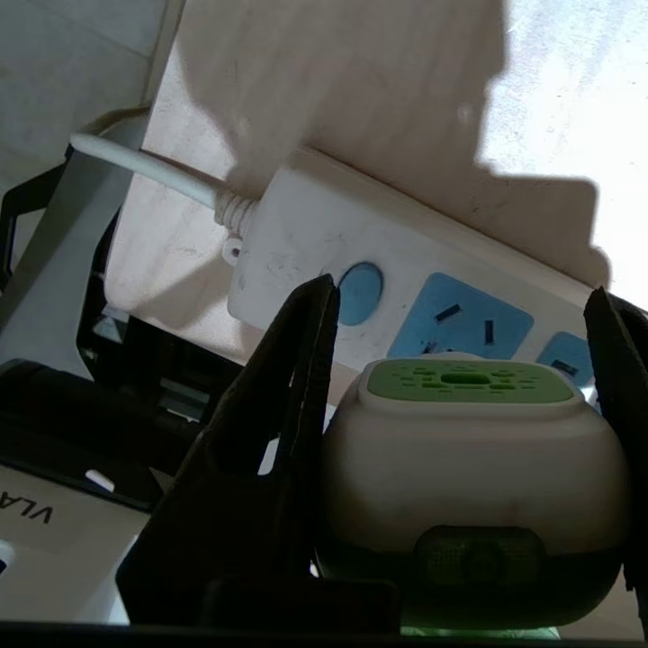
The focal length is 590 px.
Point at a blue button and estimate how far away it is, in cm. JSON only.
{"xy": [361, 293], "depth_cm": 20.1}
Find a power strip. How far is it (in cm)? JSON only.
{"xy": [302, 224], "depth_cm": 19.6}
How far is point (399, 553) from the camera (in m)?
0.08
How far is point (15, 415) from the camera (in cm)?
38.7
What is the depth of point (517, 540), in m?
0.07
